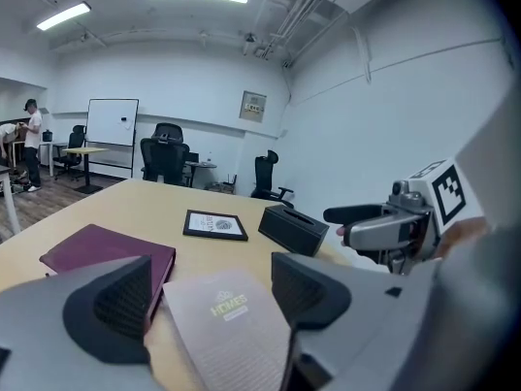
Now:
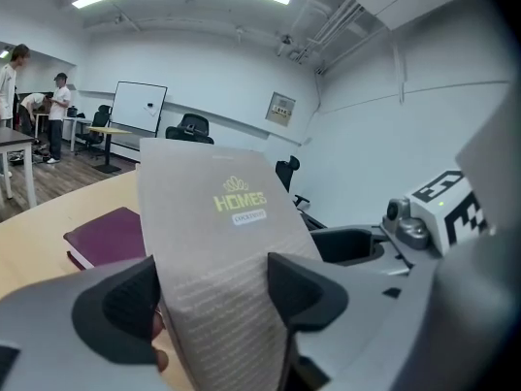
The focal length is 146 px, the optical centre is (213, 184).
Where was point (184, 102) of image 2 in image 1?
[157, 112]
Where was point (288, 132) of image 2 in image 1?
[263, 127]
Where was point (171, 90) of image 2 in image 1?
[143, 102]
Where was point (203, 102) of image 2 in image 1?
[175, 110]
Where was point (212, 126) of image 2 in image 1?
[186, 132]
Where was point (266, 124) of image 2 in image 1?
[240, 123]
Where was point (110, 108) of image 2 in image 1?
[84, 127]
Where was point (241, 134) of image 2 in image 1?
[217, 136]
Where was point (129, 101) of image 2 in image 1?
[102, 118]
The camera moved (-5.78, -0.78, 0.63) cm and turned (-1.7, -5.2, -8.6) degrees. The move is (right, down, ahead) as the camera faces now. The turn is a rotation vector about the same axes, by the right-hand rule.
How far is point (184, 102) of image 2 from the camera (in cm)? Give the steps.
Same point in image 1: (157, 112)
Lens distortion: too large to triangulate
Depth ≈ 256.3 cm
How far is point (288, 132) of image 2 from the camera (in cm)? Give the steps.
Same point in image 1: (263, 127)
Lens distortion: too large to triangulate
Depth ≈ 248.3 cm
